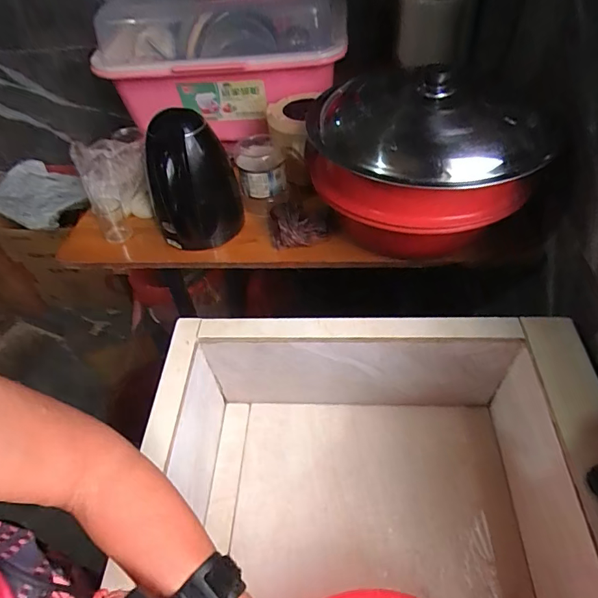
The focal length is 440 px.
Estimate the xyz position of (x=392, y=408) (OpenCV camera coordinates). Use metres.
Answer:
(0.154, 0.179, 0.716)

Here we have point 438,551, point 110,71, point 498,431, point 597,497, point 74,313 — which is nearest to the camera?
point 597,497

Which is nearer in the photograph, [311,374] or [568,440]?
[568,440]

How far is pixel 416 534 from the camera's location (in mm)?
601

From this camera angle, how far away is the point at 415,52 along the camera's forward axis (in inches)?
40.06

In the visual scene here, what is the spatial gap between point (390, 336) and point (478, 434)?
244mm

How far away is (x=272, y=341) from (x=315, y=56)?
0.499 meters

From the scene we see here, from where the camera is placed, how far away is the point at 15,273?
1.443 meters

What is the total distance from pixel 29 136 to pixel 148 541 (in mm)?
1447

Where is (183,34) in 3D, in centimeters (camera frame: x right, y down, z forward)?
(-21.0, -48.2, 79.4)

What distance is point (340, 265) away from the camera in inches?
28.65

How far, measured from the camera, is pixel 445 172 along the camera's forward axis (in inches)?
21.79

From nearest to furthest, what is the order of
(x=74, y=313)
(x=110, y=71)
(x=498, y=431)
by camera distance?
1. (x=498, y=431)
2. (x=110, y=71)
3. (x=74, y=313)

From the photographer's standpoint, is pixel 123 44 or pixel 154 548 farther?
pixel 123 44

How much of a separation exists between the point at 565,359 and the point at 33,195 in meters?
1.391

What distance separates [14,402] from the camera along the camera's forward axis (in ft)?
0.947

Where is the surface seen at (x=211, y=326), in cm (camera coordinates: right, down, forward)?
(-12.4, 3.9, 62.3)

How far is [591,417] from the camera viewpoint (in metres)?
0.506

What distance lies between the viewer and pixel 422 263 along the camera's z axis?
0.722 metres

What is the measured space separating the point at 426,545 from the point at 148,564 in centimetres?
41.2

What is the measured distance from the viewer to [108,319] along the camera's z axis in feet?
5.048

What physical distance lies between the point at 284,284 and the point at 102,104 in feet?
2.335

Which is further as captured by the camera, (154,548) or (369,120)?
(369,120)
